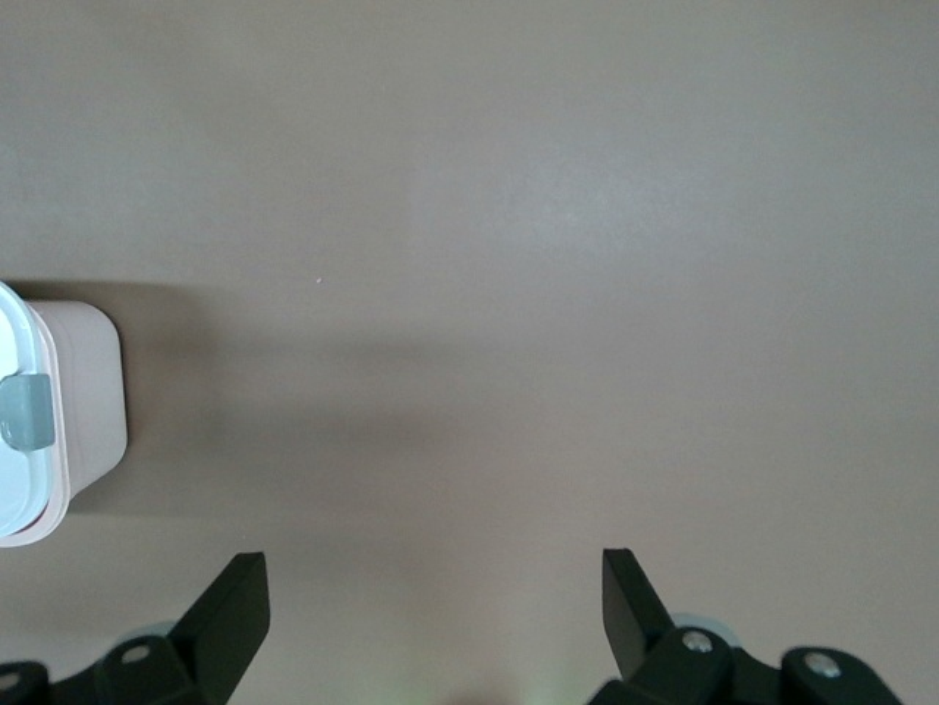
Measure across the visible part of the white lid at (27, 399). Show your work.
True span ~ 19.6 cm
Endpoints: (27, 306), (27, 526)
Span in the image = 526 - 306 = 220 px
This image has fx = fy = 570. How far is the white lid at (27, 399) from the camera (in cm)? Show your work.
Depth = focal length * true span / span in the image = 570 * 19.6 / 220 = 50.8 cm
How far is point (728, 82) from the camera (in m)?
0.560
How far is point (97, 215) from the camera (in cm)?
60.6
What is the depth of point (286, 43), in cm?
56.8
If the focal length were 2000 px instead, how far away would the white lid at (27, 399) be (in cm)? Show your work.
Depth = focal length * true span / span in the image = 2000 * 19.6 / 220 = 178.2 cm
